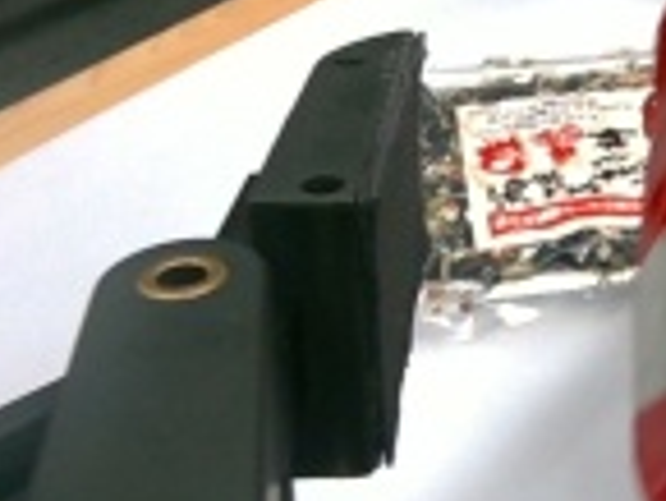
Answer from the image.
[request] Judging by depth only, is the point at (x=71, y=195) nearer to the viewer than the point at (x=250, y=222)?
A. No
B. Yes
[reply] A
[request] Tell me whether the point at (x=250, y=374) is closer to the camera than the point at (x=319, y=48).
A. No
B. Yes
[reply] B
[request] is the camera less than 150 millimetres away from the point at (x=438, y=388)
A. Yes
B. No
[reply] B
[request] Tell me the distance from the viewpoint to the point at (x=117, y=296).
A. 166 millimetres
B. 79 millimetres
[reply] B
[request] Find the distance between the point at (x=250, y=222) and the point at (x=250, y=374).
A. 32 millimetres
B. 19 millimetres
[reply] B
